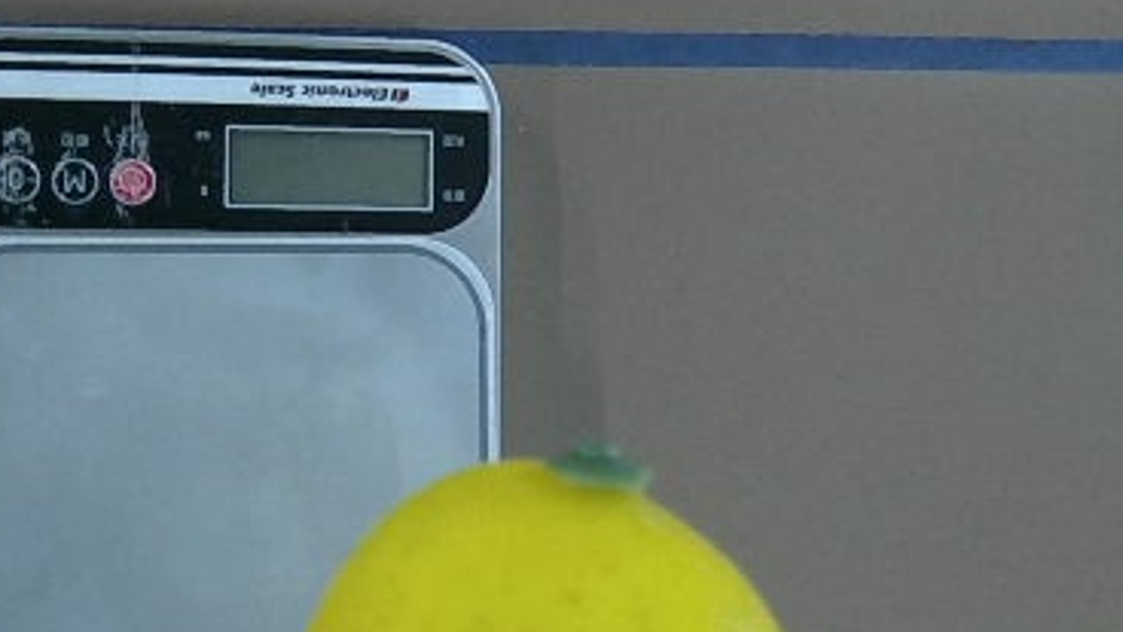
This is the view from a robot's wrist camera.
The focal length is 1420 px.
Measured along its longest side, the display located at (318, 169) is about 2in.
